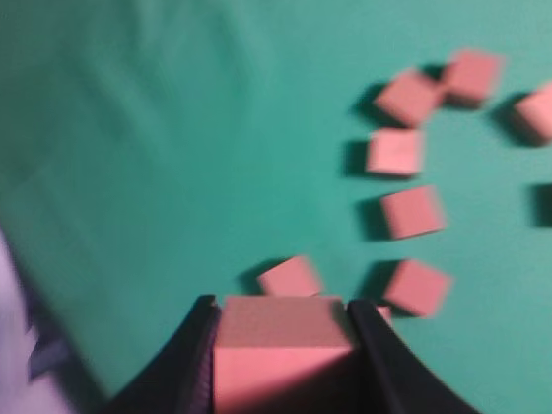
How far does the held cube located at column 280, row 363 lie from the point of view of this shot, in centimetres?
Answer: 9.7 cm.
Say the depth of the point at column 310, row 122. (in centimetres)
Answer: 38.7 cm.
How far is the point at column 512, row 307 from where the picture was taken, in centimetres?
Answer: 32.9 cm.
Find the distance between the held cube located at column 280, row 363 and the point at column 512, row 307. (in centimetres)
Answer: 28.4 cm.
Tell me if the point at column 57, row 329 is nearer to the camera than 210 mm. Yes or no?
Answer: No.
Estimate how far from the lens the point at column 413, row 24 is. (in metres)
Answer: 0.376 m.
